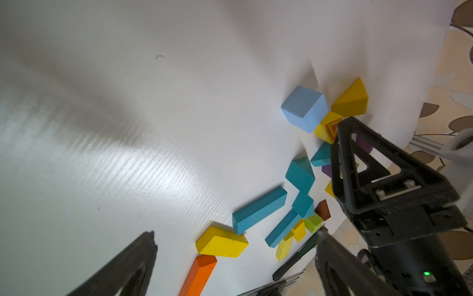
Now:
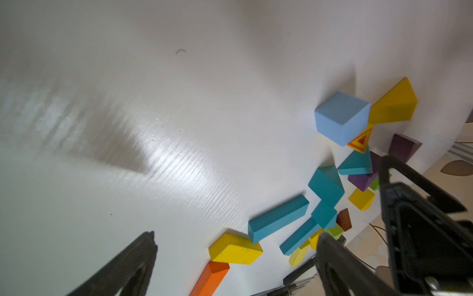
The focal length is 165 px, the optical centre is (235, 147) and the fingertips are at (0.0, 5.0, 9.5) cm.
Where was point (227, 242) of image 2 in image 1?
[212, 234]
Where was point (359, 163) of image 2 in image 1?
[330, 154]
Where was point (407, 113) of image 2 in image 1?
[362, 107]
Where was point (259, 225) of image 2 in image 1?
[242, 216]
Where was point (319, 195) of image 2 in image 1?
[297, 186]
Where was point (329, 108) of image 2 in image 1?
[292, 102]
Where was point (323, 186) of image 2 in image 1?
[300, 177]
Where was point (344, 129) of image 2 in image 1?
[304, 121]
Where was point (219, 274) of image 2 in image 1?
[206, 268]
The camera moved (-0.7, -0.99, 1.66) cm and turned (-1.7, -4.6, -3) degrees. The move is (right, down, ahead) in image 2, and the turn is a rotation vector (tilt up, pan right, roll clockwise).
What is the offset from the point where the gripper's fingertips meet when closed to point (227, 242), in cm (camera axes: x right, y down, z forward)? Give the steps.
Match in image 1: (212, 234)
Lens distortion: small
Without the rotation = (212, 234) rotated by (1.7, 4.6, 3) degrees = (221, 226)
Disparity in y = 226 - 242 = -16 px
Pixels from centre = 226 - 147 = 79 px
Depth = (focal length * move down - pixels from centre * move ahead) / disparity = (165 * (-0.99) - 79 * 1.66) / (-16) = (-163.35 - 131.14) / (-16) = -294.49 / (-16) = 18.4 cm
Right of the camera ≈ -1.0 cm
Down from the camera ≈ 9.9 cm
From the fingertips = (right, down, depth) - fingertips = (-1.0, 9.9, 18.4) - (0.0, 5.0, 9.5) = (-1.0, 4.9, 8.9) cm
Would closing now pinch that exact spot? no
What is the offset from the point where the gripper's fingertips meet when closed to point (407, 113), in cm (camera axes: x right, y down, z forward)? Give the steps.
Match in image 1: (362, 107)
Lens distortion: small
Without the rotation = (362, 107) rotated by (1.7, 4.6, 3) degrees = (388, 106)
Disparity in x = 388 - 407 = -19 px
Pixels from centre = 388 - 235 = 153 px
Depth = (focal length * move right - pixels from centre * move ahead) / disparity = (165 * (-0.7) - 153 * 1.66) / (-19) = (-115.5 - 253.98) / (-19) = -369.48 / (-19) = 19.4 cm
Right of the camera ≈ 20.2 cm
Down from the camera ≈ -3.8 cm
From the fingertips = (right, down, depth) - fingertips = (20.2, -3.8, 19.4) - (0.0, 5.0, 9.5) = (20.2, -8.8, 9.9) cm
Would closing now pinch that exact spot? no
